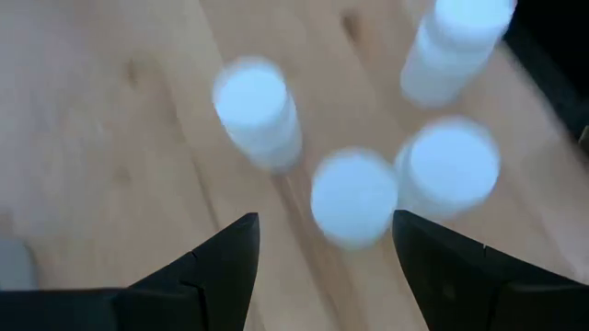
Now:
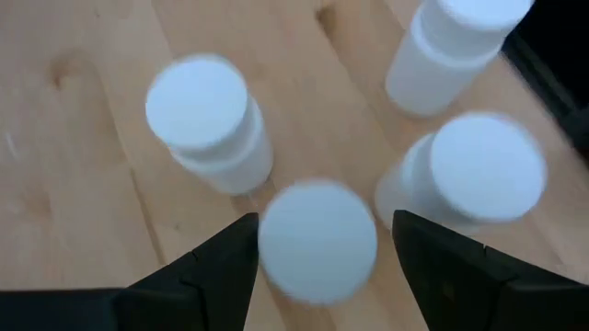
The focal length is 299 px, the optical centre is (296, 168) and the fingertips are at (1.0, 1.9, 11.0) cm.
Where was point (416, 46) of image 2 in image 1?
[421, 49]
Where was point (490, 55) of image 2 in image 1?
[482, 57]
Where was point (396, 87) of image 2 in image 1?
[410, 83]
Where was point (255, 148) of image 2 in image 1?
[290, 135]
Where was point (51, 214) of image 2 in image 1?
[129, 183]
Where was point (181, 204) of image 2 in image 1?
[230, 179]
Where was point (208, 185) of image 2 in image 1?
[254, 163]
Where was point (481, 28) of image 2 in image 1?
[472, 35]
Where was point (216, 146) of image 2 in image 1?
[262, 126]
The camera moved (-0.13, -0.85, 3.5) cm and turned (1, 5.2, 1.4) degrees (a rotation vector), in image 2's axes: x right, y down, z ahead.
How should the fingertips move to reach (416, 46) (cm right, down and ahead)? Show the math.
Match in image 1: (421, 49)
Lens distortion: small
Without the rotation = (421, 49) rotated by (-1, -5.2, -1.4) degrees = (387, 56)
Disparity in x = 387 - 416 = -29 px
Pixels from centre = 387 - 296 = 91 px
Depth = (focal length * move right - pixels from centre * move ahead) / disparity = (299 * (-0.13) - 91 * 3.5) / (-29) = (-38.87 - 318.5) / (-29) = -357.37 / (-29) = 12.3 cm
Right of the camera = (x - centre x) * depth / focal length = (416 - 296) * 12.3 / 299 = 4.9 cm
Down from the camera = (y - centre y) * depth / focal length = (46 - 168) * 12.3 / 299 = -5.0 cm
From the fingertips = (right, down, depth) - fingertips = (4.9, -5.0, 12.3) - (1.0, 1.9, 11.0) = (3.9, -6.9, 1.3) cm
Between the fingers? no
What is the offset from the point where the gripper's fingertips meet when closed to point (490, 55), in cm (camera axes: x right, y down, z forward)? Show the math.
Match in image 1: (482, 57)
Lens distortion: small
Without the rotation = (482, 57) rotated by (-1, -5.2, -1.4) degrees = (443, 64)
Disparity in x = 443 - 490 = -47 px
Pixels from centre = 443 - 296 = 147 px
Depth = (focal length * move right - pixels from centre * move ahead) / disparity = (299 * (-0.13) - 147 * 3.5) / (-47) = (-38.87 - 514.5) / (-47) = -553.37 / (-47) = 11.8 cm
Right of the camera = (x - centre x) * depth / focal length = (490 - 296) * 11.8 / 299 = 7.7 cm
Down from the camera = (y - centre y) * depth / focal length = (55 - 168) * 11.8 / 299 = -4.5 cm
From the fingertips = (right, down, depth) - fingertips = (7.7, -4.5, 11.8) - (1.0, 1.9, 11.0) = (6.7, -6.4, 0.8) cm
Between the fingers? no
